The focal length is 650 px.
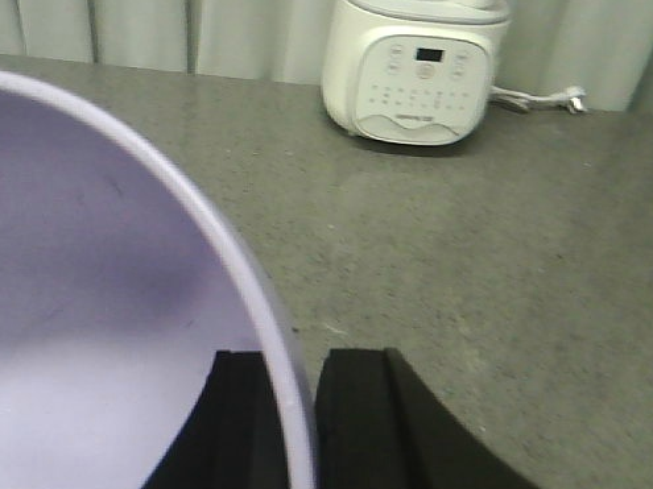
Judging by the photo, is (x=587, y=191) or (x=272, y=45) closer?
(x=587, y=191)

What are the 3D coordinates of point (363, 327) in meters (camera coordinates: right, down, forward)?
(0.032, 0.071, 0.565)

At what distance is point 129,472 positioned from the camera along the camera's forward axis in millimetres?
152

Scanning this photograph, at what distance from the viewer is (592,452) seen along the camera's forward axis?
490 millimetres

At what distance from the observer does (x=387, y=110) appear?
0.760 metres

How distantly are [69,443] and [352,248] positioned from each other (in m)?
0.502

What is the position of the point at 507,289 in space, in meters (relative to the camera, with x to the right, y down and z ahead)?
(0.170, 0.042, 0.627)

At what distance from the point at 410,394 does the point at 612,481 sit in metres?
0.445

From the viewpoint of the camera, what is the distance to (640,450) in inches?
19.58

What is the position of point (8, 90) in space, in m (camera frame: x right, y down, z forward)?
(-0.053, -0.026, 0.108)

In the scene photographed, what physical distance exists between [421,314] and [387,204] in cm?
16.8

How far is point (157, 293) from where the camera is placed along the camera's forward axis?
5.71 inches

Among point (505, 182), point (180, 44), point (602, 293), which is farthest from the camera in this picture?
point (180, 44)

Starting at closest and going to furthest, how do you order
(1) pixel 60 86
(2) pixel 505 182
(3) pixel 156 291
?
(3) pixel 156 291 < (2) pixel 505 182 < (1) pixel 60 86

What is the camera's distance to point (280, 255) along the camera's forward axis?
0.630 meters

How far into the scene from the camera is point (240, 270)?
0.300 ft

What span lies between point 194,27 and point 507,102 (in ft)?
1.476

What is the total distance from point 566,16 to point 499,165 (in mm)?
259

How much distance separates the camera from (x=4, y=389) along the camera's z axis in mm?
160

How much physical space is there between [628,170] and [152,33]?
654 mm

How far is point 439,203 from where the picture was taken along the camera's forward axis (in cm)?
73.0

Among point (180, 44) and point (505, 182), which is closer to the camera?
point (505, 182)

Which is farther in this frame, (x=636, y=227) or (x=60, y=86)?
(x=60, y=86)
